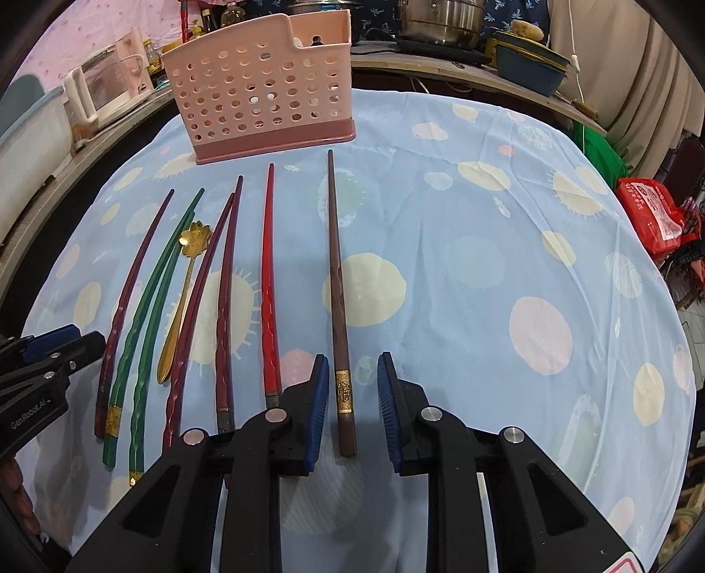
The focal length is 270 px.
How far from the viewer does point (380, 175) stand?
0.21m

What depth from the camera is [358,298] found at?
147 mm

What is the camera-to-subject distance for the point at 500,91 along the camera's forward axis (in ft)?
1.52

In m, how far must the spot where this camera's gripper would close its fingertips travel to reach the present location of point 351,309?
0.03

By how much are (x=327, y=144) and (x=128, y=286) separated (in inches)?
8.79

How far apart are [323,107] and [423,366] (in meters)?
0.24

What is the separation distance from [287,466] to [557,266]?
196 millimetres

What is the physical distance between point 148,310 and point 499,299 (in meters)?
0.22

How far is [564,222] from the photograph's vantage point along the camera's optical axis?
17.5cm

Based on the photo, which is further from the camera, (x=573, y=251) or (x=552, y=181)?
(x=552, y=181)

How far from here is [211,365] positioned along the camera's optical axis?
128 mm

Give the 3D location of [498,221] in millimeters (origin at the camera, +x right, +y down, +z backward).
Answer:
(105, -55, -175)

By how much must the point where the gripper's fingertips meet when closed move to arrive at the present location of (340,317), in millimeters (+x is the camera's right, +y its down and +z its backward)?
(-8, -26, -11)

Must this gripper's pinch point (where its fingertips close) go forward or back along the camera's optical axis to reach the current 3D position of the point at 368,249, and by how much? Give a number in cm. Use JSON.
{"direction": "forward", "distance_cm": 3.5}

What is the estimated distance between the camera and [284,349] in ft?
0.43

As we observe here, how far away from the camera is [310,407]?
0.08m

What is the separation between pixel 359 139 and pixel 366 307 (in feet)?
0.64

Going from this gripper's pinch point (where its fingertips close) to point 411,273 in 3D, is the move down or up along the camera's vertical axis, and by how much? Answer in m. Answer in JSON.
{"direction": "up", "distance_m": 0.050}

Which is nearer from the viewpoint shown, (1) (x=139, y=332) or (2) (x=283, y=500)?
(2) (x=283, y=500)

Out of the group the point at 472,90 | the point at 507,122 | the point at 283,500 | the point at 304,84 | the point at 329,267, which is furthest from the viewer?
the point at 472,90

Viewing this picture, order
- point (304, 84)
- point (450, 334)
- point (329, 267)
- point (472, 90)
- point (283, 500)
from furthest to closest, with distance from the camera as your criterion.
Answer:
1. point (472, 90)
2. point (304, 84)
3. point (329, 267)
4. point (450, 334)
5. point (283, 500)

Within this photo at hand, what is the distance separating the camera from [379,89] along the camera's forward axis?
0.55m

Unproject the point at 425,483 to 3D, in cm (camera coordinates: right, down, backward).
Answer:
(3.1, 8.1, -9.5)

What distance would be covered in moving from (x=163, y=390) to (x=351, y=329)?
112 millimetres

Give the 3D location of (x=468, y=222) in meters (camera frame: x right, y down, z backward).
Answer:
(0.080, -0.052, -0.175)

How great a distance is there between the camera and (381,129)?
0.846ft

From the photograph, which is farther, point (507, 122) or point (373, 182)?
point (507, 122)
